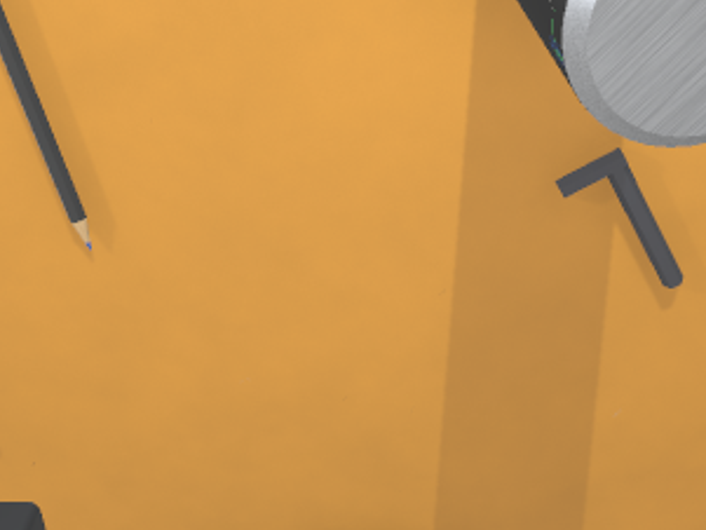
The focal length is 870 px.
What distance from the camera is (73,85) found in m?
0.32

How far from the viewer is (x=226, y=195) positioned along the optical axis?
13.33 inches

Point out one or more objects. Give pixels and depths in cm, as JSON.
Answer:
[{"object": "pencil", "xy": [19, 78], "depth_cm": 30.8}, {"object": "hex key", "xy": [632, 207], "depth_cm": 33.2}]

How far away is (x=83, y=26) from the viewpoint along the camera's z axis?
0.31m

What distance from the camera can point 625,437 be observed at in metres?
0.40

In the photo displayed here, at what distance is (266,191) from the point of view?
337 millimetres

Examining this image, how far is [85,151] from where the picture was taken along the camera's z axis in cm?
32.9

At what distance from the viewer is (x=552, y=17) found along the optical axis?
0.18 m
